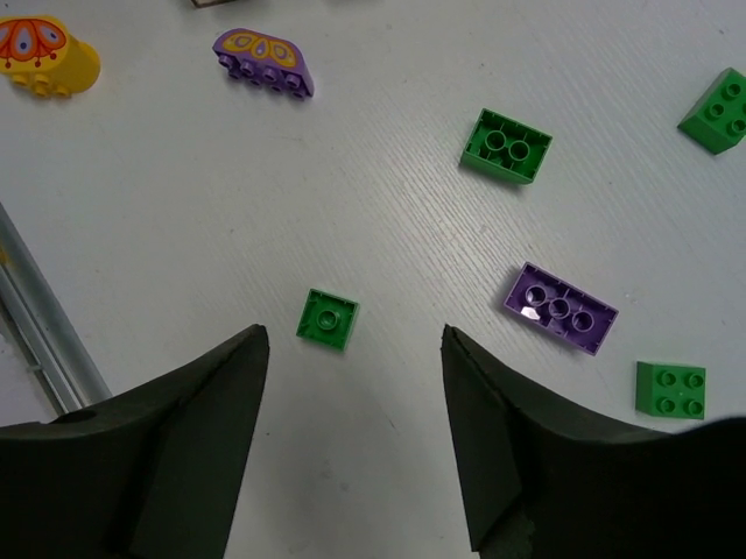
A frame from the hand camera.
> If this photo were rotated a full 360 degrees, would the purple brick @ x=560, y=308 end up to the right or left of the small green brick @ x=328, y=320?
right
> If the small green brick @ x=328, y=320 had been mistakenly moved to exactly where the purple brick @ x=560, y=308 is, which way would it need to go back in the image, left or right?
left
